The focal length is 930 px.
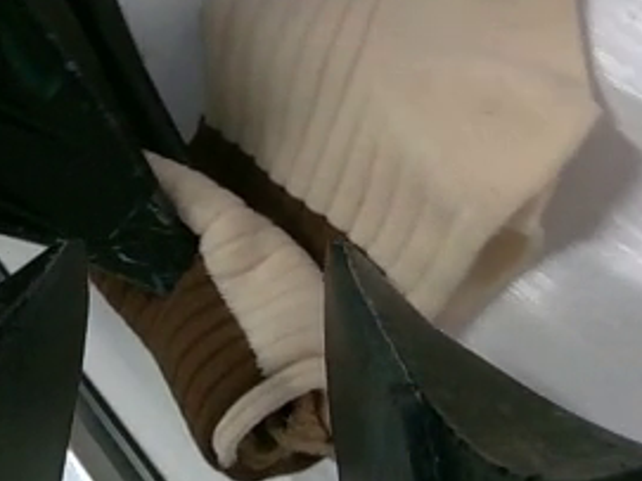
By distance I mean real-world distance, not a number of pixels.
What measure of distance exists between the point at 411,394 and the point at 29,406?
1.90 inches

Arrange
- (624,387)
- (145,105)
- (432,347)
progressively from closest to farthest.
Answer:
(432,347) → (624,387) → (145,105)

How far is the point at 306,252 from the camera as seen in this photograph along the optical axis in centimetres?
20.2

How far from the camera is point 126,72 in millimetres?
188

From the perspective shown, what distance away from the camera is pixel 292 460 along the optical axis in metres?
0.187

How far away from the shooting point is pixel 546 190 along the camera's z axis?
0.587ft

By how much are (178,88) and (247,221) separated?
0.060 meters

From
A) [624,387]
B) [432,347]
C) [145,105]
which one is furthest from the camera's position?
[145,105]

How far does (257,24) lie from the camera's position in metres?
0.210

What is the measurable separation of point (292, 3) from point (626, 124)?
78 millimetres

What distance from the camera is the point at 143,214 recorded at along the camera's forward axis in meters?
0.190

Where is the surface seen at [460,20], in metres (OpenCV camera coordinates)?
(0.028, -0.045, 0.191)

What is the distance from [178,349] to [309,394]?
31mm

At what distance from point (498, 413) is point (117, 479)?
6.71 inches

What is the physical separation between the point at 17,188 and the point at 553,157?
0.351 ft

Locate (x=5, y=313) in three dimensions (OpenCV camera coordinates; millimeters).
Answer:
(-37, 9, 109)

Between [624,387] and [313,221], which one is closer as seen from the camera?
[624,387]

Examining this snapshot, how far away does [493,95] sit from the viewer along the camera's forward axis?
0.184 m

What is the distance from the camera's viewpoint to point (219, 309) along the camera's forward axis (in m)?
0.188

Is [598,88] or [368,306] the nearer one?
[368,306]

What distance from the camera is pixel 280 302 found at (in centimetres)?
18.5

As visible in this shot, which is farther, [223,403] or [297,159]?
[297,159]

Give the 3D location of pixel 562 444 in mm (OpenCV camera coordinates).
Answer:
(19, 16, 77)
